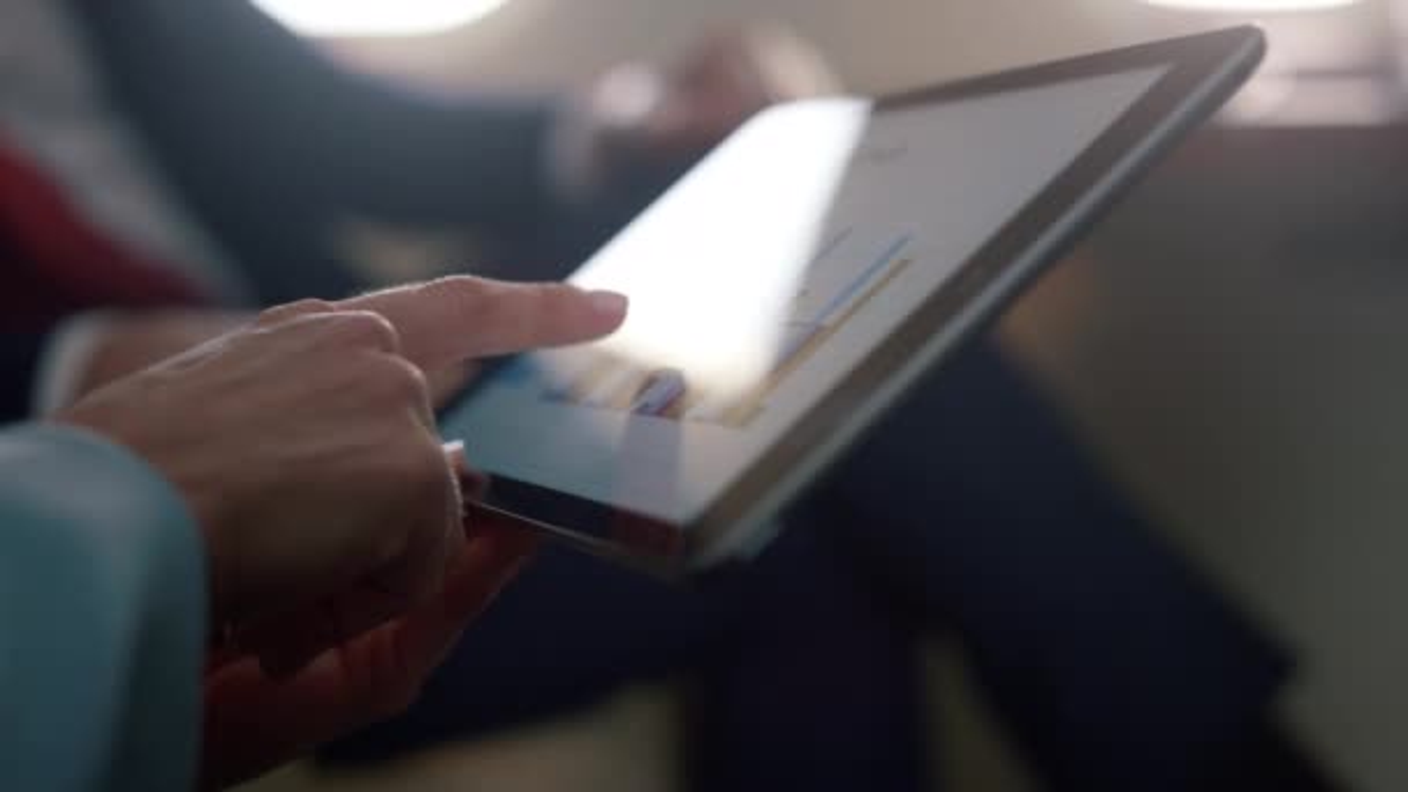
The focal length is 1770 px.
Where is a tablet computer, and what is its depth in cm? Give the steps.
Position in the image: (816, 292)
Edge pixels: (489, 508), (1254, 28)
Size in pixels = sqrt((1254 - 489)**2 + (508 - 28)**2) = 903 px
Real size ~ 22.0 cm
Distance = focal length * real size / size in pixels = 1770 * 22.0 / 903 = 43.1 cm
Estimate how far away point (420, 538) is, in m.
0.394
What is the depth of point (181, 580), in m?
0.355
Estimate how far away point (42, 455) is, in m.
0.354
